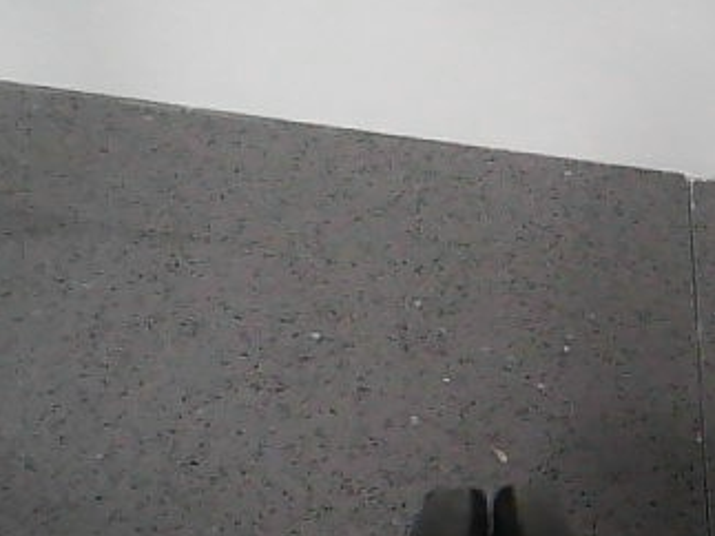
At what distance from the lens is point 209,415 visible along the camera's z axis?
479mm

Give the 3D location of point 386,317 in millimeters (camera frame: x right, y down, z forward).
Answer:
(14, 23, 515)

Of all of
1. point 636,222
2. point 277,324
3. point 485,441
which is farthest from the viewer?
point 636,222

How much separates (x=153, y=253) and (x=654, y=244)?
0.245 meters

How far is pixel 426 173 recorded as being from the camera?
0.578 m

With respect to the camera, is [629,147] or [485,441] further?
[629,147]

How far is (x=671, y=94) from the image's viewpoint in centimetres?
54.2

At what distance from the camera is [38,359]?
49.8cm

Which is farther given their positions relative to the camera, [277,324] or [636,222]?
[636,222]

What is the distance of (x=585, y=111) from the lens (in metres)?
0.561

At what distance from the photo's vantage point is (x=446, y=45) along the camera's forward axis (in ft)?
1.786

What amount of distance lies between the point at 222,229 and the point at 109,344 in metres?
0.082

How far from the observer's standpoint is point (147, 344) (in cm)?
50.4

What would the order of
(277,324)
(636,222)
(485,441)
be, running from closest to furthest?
(485,441), (277,324), (636,222)

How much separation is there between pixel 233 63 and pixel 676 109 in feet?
0.744

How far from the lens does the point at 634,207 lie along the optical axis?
1.850 feet

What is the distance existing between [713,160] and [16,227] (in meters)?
0.350

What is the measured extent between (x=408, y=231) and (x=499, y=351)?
8.4 cm

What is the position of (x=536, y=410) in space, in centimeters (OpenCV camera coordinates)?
(8.0, 6.4, 48.2)

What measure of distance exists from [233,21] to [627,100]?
0.655 feet

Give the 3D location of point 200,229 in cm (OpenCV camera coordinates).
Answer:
(-7.4, -1.8, 55.0)

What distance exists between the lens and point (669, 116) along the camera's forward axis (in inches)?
21.79

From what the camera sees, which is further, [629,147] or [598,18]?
[629,147]
